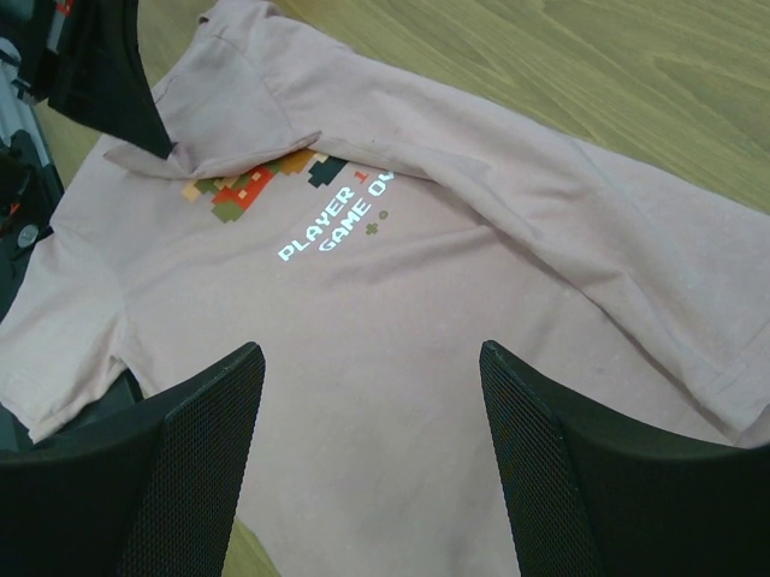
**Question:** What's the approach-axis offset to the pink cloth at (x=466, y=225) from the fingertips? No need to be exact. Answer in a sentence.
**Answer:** The axial distance from the jaws to the pink cloth is 17 centimetres.

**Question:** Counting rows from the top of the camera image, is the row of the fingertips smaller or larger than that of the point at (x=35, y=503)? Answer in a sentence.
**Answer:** The row number is smaller for the fingertips.

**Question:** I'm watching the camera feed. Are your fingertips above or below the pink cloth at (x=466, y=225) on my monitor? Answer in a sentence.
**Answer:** In the picture, the fingertips are below the pink cloth at (x=466, y=225).

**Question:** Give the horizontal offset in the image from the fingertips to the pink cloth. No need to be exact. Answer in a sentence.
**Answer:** The TCP must translate sideways to align with the pink cloth, by 6 centimetres right.

